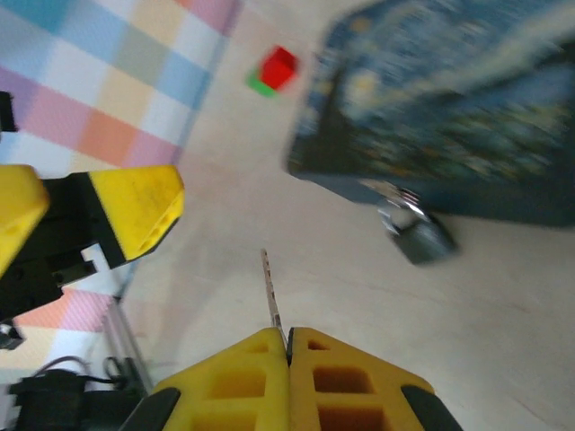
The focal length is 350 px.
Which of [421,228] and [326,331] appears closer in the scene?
[421,228]

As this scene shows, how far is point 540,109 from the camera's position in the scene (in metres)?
0.137

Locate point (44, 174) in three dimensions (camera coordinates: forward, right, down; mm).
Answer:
(636, -434, -77)

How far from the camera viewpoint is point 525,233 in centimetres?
19.5

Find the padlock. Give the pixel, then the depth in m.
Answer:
(419, 235), 0.215 m

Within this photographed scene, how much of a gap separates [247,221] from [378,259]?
0.197 m

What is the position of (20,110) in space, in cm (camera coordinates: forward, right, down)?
(59.9, -45.1, -18.2)

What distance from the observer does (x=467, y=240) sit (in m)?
0.219

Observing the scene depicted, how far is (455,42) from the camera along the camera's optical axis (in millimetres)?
178

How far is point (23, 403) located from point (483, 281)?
48.0 cm

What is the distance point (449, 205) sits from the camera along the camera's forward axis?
0.203 meters

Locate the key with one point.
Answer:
(269,289)

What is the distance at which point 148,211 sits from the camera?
19.8 cm

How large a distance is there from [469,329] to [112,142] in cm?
69.1

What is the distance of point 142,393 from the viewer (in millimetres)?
489

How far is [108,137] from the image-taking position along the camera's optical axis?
0.683 m

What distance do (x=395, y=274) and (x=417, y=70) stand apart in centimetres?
13.4

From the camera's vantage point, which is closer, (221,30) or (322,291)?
(322,291)

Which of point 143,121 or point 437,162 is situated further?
point 143,121
